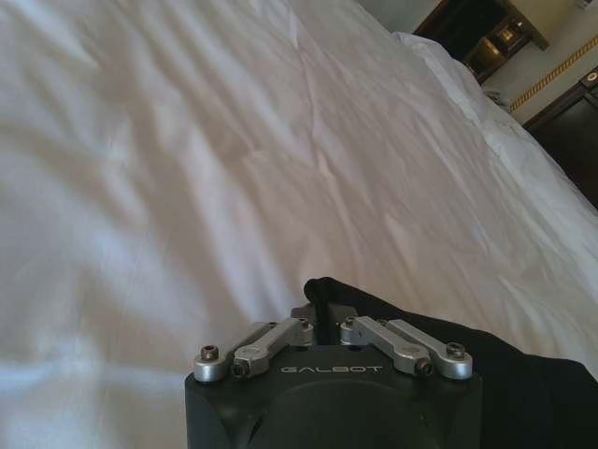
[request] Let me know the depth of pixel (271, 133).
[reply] ~14.6 in
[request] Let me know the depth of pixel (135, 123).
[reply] ~10.0 in
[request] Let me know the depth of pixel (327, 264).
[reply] ~10.8 in
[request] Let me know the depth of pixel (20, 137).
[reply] ~7.7 in
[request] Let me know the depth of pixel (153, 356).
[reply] ~6.8 in
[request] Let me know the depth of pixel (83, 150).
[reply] ~8.4 in
